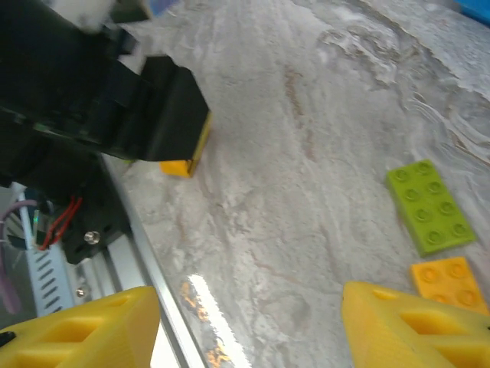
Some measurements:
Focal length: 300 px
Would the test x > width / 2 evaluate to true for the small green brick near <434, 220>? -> yes
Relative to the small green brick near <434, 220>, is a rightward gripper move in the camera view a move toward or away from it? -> toward
